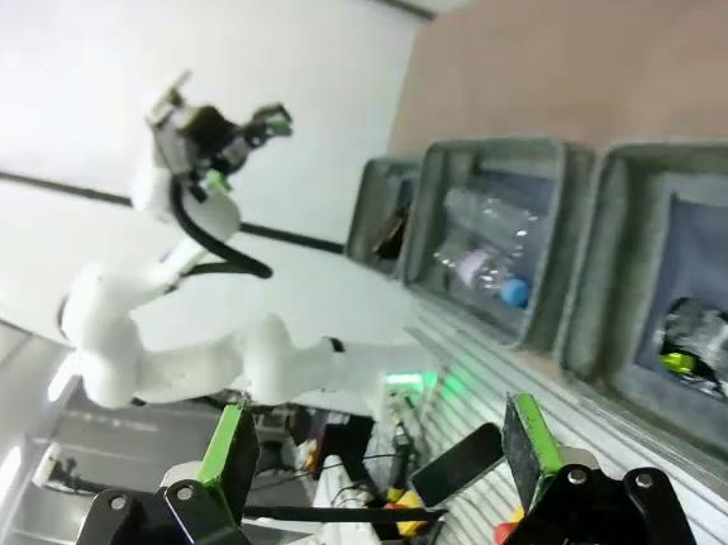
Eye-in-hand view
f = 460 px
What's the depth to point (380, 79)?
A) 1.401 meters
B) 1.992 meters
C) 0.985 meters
A
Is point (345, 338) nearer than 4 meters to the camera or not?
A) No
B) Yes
B
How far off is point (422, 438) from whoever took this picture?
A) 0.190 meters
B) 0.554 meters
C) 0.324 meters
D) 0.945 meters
D
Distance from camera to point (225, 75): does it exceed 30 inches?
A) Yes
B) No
A
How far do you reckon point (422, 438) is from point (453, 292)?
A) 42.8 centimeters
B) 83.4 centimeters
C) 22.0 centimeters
A
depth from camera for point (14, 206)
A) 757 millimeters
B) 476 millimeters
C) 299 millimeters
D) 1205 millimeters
D
